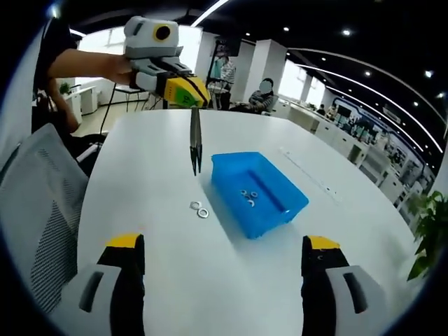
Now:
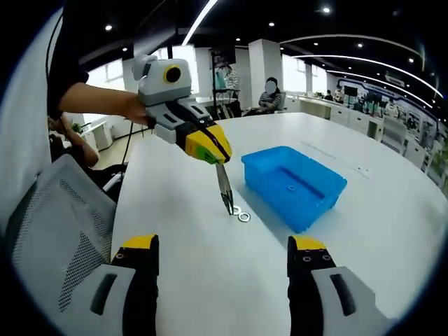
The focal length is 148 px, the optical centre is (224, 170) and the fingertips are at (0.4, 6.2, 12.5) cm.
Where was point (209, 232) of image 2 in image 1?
[169, 221]
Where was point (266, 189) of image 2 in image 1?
[229, 191]
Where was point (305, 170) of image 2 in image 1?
[272, 180]
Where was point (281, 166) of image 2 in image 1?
[250, 170]
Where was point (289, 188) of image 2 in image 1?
[252, 194]
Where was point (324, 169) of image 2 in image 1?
[289, 183]
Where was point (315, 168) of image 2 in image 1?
[281, 181]
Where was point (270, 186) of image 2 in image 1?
[234, 189]
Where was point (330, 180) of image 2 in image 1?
[293, 195]
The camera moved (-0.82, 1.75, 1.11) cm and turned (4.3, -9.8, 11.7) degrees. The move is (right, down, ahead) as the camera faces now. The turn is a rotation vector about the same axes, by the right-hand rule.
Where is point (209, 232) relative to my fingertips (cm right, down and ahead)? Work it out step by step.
Same point in image 1: (169, 221)
Lens distortion: small
Without the rotation = (169, 221) rotated by (-4.3, 9.8, -11.7) degrees = (207, 239)
Disparity in y = 239 − 232 = 7 px, too small to triangulate
Depth by eye ≈ 19.5 cm
Right of the camera ≈ -2.2 cm
Down from the camera ≈ 8.6 cm
From the fingertips = (right, down, depth) − fingertips = (-2.2, 8.6, 19.5) − (0.4, 6.2, 12.5) = (-2.6, 2.4, 7.0) cm
Between the fingers? no
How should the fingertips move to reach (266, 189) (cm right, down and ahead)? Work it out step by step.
Same point in image 1: (229, 191)
Lens distortion: small
Without the rotation = (229, 191) rotated by (-4.3, 9.8, -11.7) degrees = (260, 199)
Disparity in y = 199 − 189 = 10 px
Pixels from centre = 199 − 170 = 29 px
Depth = (focal length × move down − pixels from centre × move ahead) ÷ disparity = (148 × 1.75 − 29 × 1.11) ÷ 10 = (259 − 32.19) ÷ 10 = 226.81 ÷ 10 = 22.7 cm
Right of the camera ≈ 6.6 cm
Down from the camera ≈ 2.9 cm
From the fingertips = (right, down, depth) − fingertips = (6.6, 2.9, 22.7) − (0.4, 6.2, 12.5) = (6.2, -3.3, 10.2) cm
Between the fingers? no
